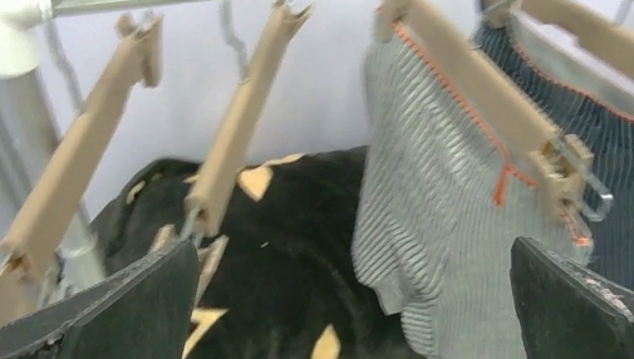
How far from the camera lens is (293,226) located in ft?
1.961

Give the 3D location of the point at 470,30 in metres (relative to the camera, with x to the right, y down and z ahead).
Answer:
(0.208, -0.201, 0.717)

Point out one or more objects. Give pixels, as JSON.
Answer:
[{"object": "wooden hanger", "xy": [478, 89]}]

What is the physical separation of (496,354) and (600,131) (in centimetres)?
19.5

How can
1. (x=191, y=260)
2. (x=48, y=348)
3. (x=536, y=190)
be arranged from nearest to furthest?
1. (x=48, y=348)
2. (x=191, y=260)
3. (x=536, y=190)

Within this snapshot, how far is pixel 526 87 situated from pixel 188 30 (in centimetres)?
41.1

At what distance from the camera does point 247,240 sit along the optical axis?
591 millimetres

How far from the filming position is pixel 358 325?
578 mm

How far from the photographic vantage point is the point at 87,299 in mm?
103

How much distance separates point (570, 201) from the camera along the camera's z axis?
0.961 feet

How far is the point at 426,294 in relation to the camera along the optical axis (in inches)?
18.52

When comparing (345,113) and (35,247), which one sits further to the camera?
(345,113)

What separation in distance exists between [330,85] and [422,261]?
0.361 meters

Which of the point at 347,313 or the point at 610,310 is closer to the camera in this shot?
the point at 610,310

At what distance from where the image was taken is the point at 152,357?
4.60 inches

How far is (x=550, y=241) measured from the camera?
31.1 centimetres

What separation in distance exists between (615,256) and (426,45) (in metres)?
0.237

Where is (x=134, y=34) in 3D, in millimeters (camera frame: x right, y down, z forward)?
(-117, -94, 360)
